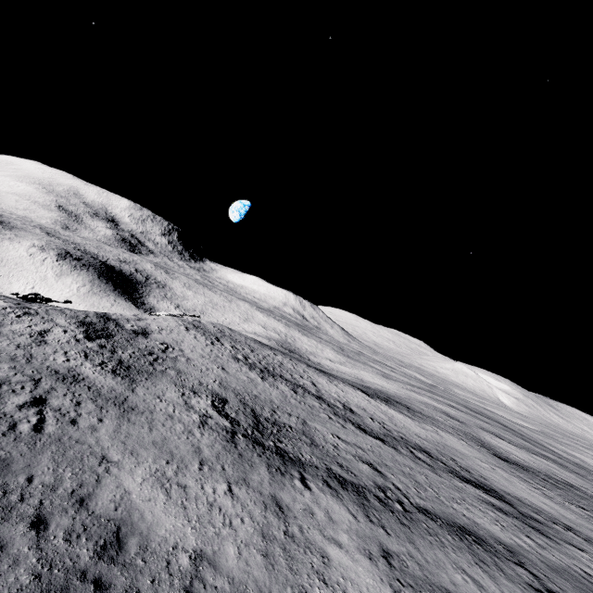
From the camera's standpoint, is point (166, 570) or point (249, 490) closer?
point (166, 570)

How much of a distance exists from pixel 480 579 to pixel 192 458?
1259 centimetres

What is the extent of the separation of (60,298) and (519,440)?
120 m

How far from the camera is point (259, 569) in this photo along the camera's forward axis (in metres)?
8.51

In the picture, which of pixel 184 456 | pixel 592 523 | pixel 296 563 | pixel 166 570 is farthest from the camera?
pixel 592 523

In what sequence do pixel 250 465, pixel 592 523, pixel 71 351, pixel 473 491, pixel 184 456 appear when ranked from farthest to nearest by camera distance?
1. pixel 592 523
2. pixel 473 491
3. pixel 71 351
4. pixel 250 465
5. pixel 184 456

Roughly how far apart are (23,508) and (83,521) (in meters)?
1.46

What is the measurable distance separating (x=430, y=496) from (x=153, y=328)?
29.5 m

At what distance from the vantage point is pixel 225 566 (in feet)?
26.8

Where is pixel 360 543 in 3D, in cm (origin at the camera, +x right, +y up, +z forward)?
(245, -939, 1127)

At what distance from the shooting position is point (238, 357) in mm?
36062

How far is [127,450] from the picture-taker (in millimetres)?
11422

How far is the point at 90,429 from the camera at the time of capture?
39.1ft

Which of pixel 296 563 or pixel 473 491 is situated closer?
pixel 296 563

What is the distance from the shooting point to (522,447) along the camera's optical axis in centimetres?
6047

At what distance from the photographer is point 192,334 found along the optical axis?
125ft

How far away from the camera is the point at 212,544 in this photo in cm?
870

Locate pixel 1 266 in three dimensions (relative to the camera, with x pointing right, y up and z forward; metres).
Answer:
(-77.70, 7.93, 78.06)

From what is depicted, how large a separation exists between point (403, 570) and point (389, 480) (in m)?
7.94

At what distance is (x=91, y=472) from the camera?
9688 mm

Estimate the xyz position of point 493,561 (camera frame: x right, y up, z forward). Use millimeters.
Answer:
(8970, -12094, 13508)

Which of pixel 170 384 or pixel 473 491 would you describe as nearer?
pixel 170 384

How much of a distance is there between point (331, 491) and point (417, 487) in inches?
318
